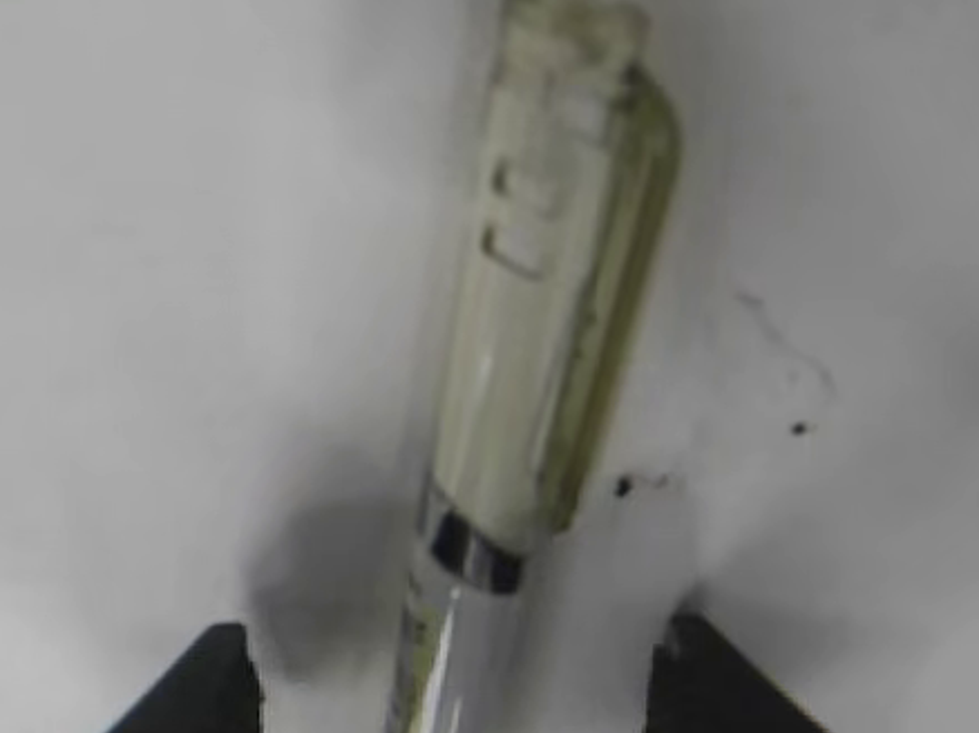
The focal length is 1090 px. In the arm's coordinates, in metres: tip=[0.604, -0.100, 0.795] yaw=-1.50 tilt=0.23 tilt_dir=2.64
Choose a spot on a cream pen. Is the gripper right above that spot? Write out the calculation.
Cream pen: at (526, 423)
Going straight down, the gripper lands at: (447, 652)
Error right in the picture ≈ 0.007 m
Error up in the picture ≈ 0.035 m
Picture right, in the arm's axes = (cos(yaw), sin(yaw)) = (cos(-1.50), sin(-1.50)) = (0.071, -0.997)
Picture up, in the arm's axes = (-sin(yaw), cos(yaw)) = (0.997, 0.071)
Move = error right × picture right + error up × picture up = 0.007 × (0.071, -0.997) + 0.035 × (0.997, 0.071) = (0.035, -0.004) m
Target = tip + move = (0.604, -0.100) + (0.035, -0.004) = (0.639, -0.104) m
Distance to move = √(0.035² + (-0.004)²) = 0.035 m
Lined up (within 0.02 m)? 0.035 ≥ 0.02, so no
